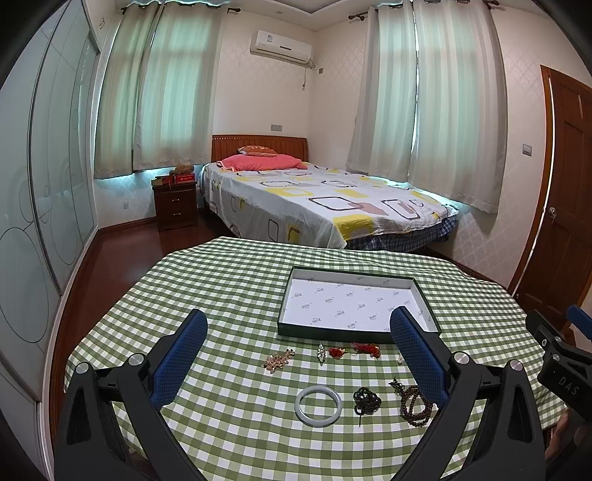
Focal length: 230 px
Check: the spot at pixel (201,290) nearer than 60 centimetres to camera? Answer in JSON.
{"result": true}
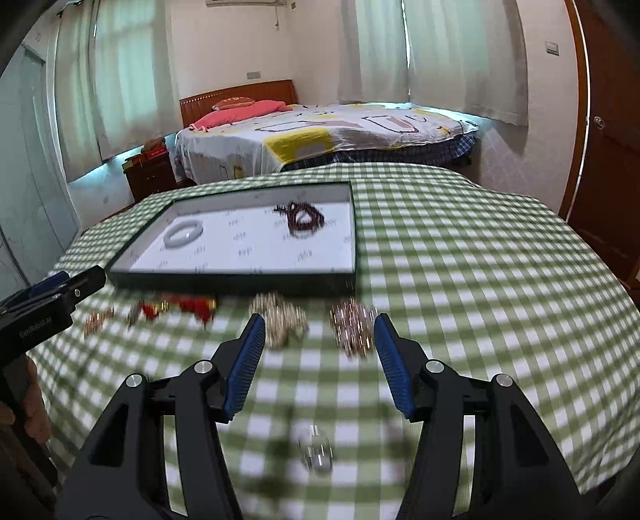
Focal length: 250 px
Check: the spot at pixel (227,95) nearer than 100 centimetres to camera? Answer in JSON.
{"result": false}
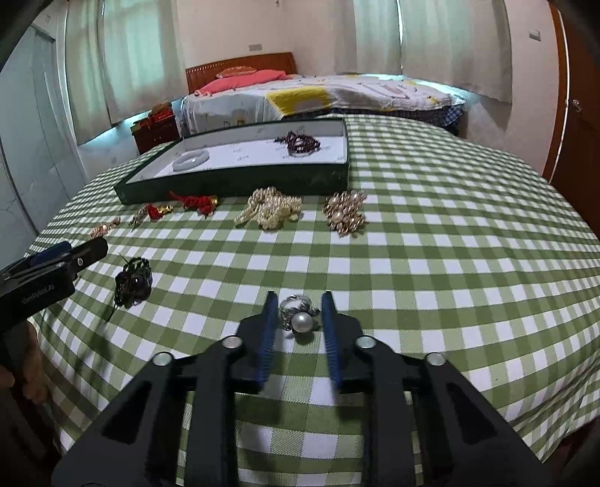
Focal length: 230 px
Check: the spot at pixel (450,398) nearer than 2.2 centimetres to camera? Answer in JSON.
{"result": false}
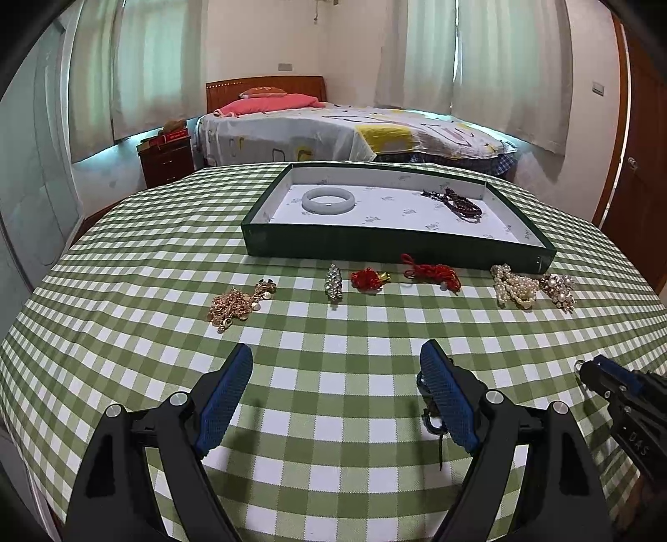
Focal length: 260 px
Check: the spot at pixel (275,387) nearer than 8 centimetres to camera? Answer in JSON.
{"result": false}
